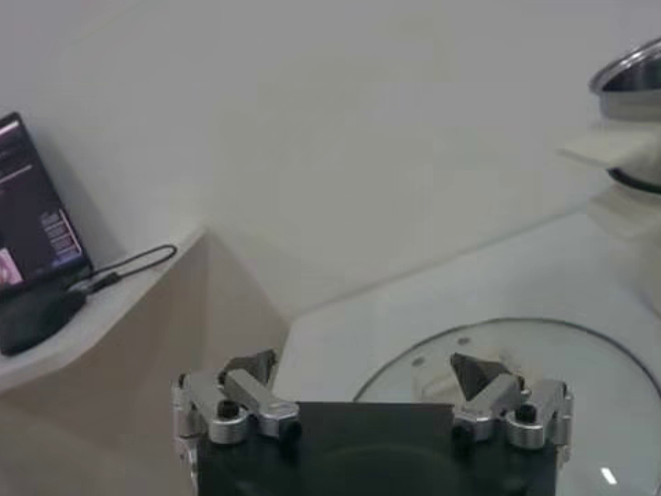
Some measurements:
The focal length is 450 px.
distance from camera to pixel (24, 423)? 86.6 cm or so.
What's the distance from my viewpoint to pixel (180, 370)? Depth: 80.3 cm.
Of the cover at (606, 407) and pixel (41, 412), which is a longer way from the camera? Pixel (41, 412) is farther.
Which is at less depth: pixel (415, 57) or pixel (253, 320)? Pixel (415, 57) sits closer.
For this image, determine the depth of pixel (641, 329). Somewhere near 40.2 cm.
